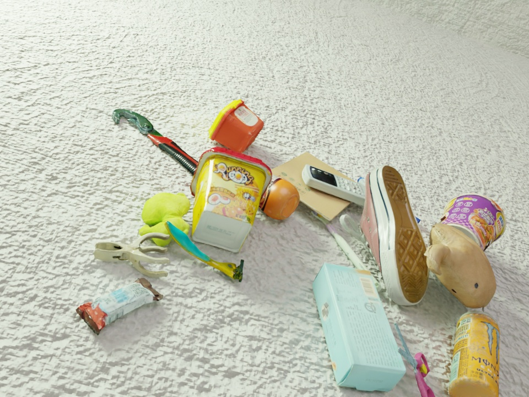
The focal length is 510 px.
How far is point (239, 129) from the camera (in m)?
0.945
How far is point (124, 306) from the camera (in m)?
0.596
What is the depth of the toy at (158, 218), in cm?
74.7
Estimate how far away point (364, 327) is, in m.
0.657
